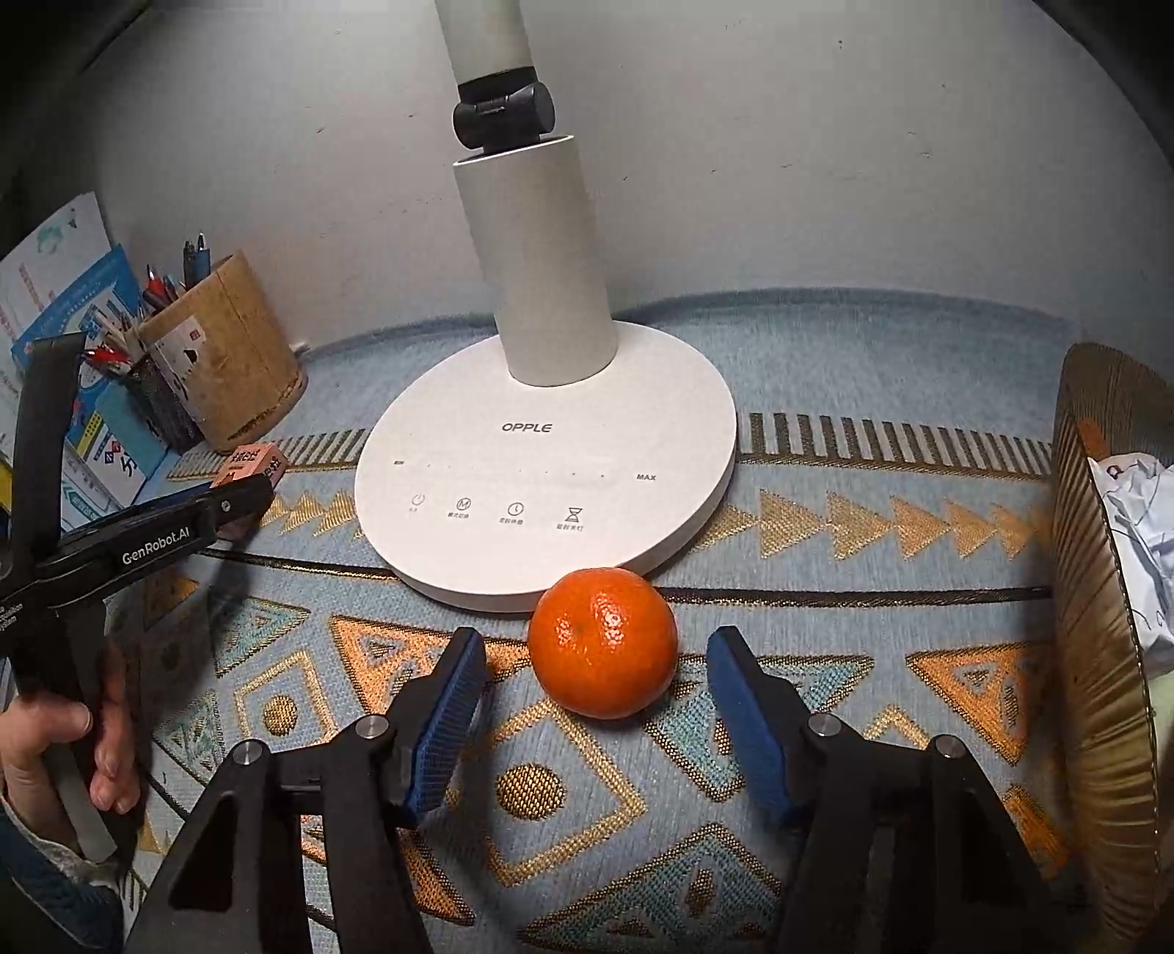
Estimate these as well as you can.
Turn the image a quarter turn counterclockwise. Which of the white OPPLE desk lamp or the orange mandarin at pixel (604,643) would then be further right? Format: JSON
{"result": "the orange mandarin"}

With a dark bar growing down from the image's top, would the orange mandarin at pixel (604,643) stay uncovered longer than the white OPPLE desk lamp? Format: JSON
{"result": "yes"}

